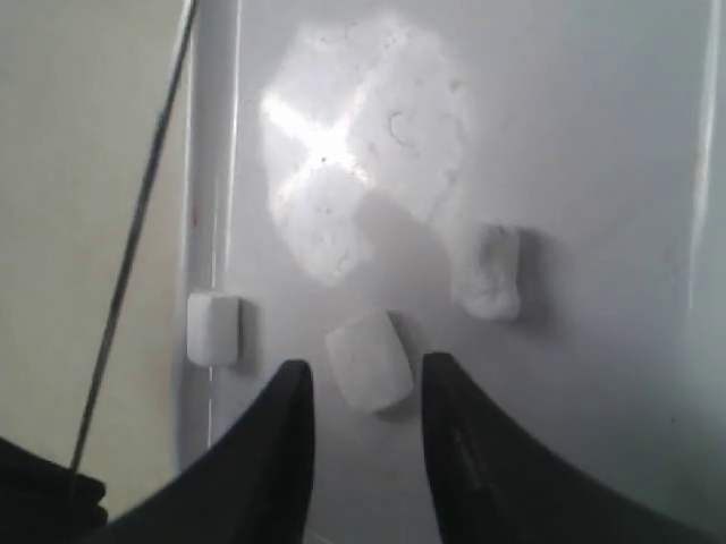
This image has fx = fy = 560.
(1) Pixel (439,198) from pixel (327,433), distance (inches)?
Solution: 3.5
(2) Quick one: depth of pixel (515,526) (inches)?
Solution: 2.4
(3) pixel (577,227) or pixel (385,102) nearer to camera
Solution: pixel (577,227)
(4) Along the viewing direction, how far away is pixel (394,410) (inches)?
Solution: 6.8
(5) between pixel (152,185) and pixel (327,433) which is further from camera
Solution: pixel (152,185)
